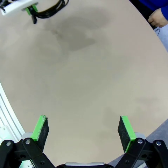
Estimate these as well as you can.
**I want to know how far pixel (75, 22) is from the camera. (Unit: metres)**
about 0.412 metres

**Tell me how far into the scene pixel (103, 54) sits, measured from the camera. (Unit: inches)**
about 15.9 inches

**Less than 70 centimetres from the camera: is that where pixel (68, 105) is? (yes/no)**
yes

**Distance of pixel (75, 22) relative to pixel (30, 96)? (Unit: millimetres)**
about 295 millimetres

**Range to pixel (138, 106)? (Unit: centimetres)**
about 39.3 centimetres

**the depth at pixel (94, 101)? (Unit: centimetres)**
about 38.8 centimetres

